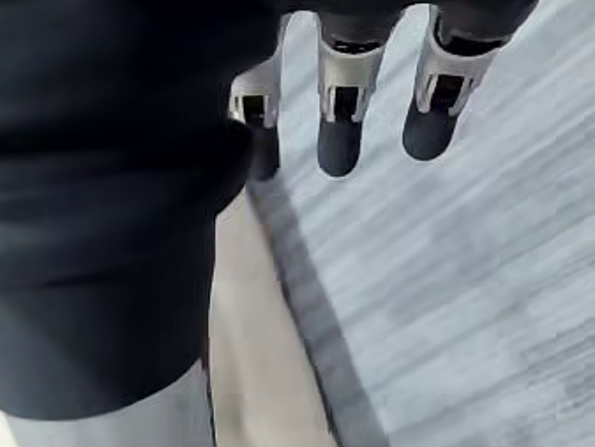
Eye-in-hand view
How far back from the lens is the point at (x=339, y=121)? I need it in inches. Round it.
Its depth is about 7 in.

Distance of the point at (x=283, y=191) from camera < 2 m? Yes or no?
yes

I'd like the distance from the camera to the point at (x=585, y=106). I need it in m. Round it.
Roughly 0.65 m.

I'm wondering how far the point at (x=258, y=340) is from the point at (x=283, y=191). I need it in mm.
approx 287 mm

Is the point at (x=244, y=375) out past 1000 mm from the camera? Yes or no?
no

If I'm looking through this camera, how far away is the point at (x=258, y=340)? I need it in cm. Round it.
That's 71 cm.

